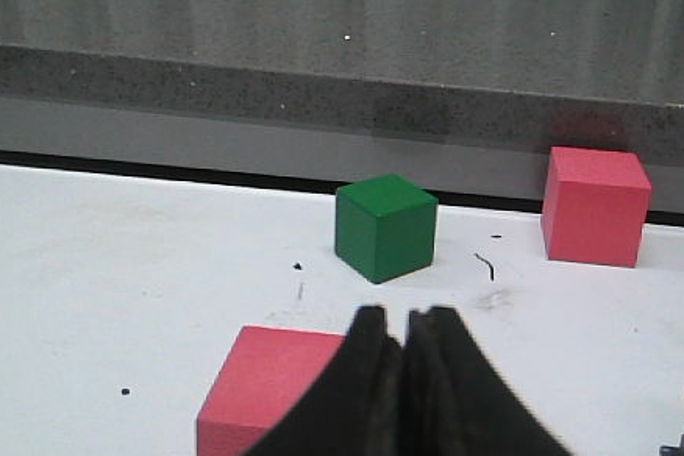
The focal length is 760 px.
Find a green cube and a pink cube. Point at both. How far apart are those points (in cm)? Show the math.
Green cube: pixel (384, 214), depth ≈ 46.9 cm
Pink cube: pixel (595, 205), depth ≈ 50.8 cm
Offset in the image plane ≈ 13.8 cm
Depth offset = 50.8 - 46.9 = 3.9 cm
Straight-line distance = sqrt(offset in the image plane^2 + depth offset^2) = sqrt(13.8^2 + 3.9^2) = 14.3 cm
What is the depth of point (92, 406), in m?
0.370
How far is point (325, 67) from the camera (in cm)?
58.1
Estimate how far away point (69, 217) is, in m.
0.537
